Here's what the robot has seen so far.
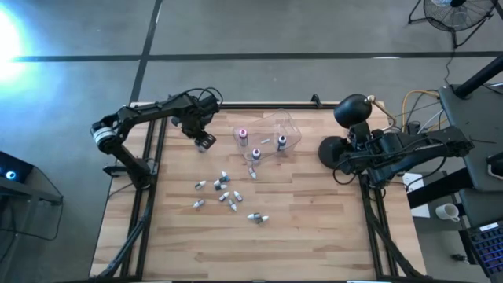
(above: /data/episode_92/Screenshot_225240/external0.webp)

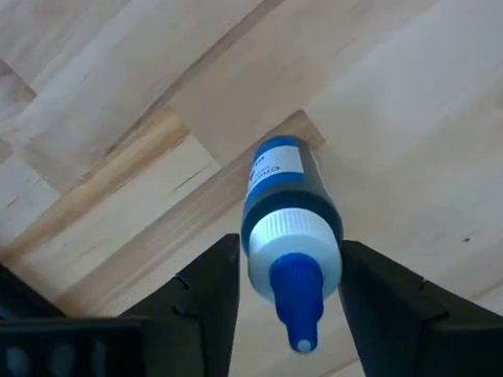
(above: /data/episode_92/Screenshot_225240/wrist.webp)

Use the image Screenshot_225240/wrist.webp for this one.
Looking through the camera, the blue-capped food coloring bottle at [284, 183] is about 10.9 cm away.
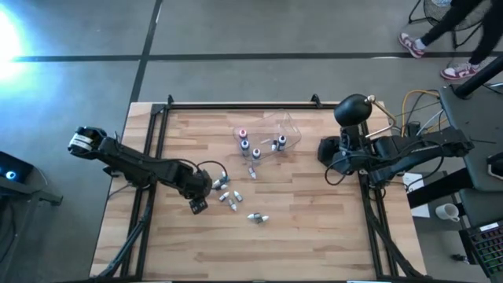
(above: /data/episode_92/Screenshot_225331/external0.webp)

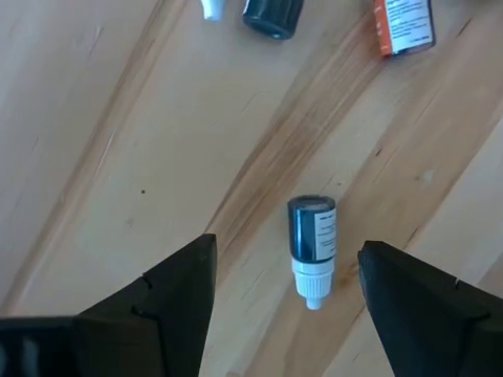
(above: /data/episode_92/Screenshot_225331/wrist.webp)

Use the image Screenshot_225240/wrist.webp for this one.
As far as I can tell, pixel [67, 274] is 21.9 cm from the camera.
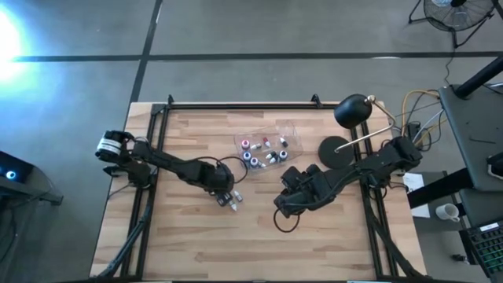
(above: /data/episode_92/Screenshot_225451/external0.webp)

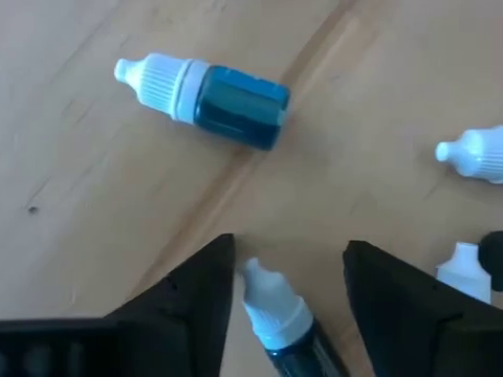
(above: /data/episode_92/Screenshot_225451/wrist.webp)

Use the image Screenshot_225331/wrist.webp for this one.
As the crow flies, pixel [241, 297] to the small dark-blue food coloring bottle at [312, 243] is 4.5 cm.
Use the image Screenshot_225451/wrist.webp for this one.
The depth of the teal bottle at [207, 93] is 8.9 cm.
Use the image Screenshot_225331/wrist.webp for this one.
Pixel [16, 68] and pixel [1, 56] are 0.6 cm apart.
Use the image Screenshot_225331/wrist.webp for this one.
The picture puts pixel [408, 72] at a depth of 13.6 cm.
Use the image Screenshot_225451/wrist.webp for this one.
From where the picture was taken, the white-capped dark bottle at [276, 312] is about 9.5 cm away.
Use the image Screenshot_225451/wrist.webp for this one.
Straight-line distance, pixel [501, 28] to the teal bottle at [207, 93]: 9.7 cm.
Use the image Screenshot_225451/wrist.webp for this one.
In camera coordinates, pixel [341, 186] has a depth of 10.9 cm.
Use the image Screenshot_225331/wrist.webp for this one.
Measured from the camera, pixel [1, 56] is 12.1 cm away.
